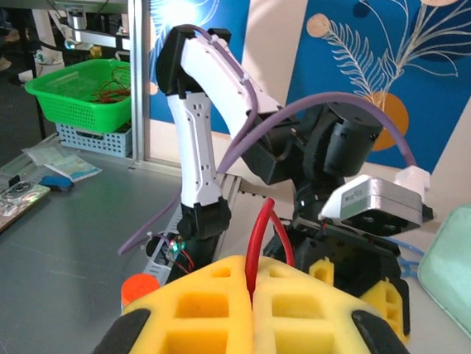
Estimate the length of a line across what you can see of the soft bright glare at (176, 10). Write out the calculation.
Actual size ≈ 8.6 cm
Opposite edges: (160, 14), (195, 7)
Size in the image = √((195 − 160)² + (14 − 7)²) = 36 px
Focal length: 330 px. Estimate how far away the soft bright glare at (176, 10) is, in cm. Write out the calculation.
Distance from the camera = focal length × actual size / size in the image = 330 × 8.6 / 36 = 78.8 cm
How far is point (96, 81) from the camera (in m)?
1.056
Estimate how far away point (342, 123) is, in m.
0.278
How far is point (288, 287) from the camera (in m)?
0.073
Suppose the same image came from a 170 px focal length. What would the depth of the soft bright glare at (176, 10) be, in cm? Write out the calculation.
Distance from the camera = focal length × actual size / size in the image = 170 × 8.6 / 36 = 40.6 cm
